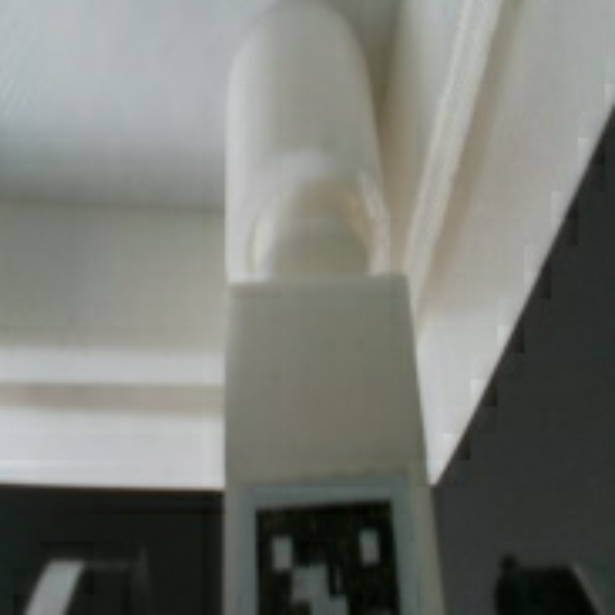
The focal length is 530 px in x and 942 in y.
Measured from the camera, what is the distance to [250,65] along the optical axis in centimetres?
10.9

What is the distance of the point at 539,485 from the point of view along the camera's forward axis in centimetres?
21.8

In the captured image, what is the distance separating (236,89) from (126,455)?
0.059m

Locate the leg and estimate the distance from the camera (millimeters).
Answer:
[324,455], 71 millimeters

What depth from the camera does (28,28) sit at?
107 millimetres

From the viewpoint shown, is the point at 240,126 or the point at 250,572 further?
the point at 240,126

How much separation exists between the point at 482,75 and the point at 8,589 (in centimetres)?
22.5

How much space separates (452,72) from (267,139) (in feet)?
0.111

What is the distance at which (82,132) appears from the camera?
0.391ft

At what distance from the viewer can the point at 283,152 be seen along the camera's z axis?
96 mm

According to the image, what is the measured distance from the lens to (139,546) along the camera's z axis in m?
0.215

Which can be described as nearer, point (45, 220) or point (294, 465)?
point (294, 465)

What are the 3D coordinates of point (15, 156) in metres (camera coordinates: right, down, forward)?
(-0.067, -0.020, 0.120)

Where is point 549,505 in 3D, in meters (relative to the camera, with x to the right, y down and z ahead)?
(0.101, 0.047, 0.227)

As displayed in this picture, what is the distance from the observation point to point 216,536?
216 mm

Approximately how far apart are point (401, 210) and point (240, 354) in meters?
0.053

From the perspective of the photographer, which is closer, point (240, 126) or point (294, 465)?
point (294, 465)

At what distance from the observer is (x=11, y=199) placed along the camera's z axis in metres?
0.125
